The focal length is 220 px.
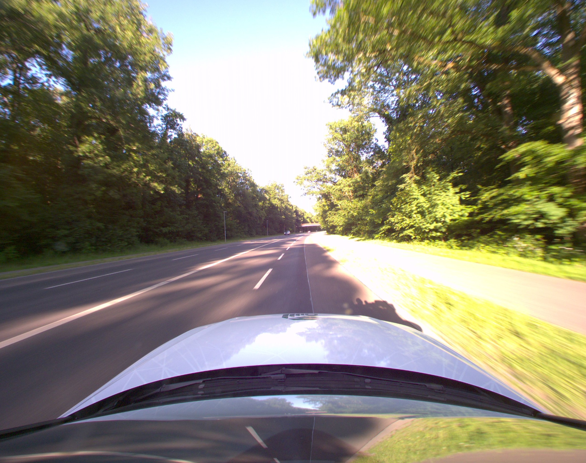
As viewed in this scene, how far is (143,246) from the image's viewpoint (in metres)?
21.9

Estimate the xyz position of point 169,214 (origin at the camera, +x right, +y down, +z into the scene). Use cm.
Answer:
(-1525, -182, 2622)

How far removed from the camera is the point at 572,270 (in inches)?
246

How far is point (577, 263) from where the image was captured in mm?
6960

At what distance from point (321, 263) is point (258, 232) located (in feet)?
205

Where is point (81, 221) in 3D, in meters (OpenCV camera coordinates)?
(-15.71, -0.64, 15.97)

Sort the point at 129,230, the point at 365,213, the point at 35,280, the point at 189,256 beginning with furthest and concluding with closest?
the point at 365,213 → the point at 129,230 → the point at 189,256 → the point at 35,280

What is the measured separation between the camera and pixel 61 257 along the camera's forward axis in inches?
569

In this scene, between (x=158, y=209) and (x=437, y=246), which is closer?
(x=437, y=246)

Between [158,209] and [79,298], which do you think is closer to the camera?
[79,298]

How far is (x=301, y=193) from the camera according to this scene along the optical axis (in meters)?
46.2

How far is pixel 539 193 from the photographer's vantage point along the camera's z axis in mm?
8224

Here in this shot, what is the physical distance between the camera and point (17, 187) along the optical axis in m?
12.1

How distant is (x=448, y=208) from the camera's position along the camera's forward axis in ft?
46.3

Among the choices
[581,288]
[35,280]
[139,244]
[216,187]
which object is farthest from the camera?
[216,187]

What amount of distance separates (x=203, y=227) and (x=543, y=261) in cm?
3404

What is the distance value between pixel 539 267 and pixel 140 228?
28.0m

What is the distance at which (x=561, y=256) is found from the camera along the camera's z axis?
24.4 feet

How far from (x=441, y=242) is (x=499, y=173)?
325 inches

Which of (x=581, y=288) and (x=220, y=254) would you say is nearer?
(x=581, y=288)

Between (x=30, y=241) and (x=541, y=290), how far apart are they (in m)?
26.6

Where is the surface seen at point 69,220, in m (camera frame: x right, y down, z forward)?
(-15.89, -0.64, 15.30)

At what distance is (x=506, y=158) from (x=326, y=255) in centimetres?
921
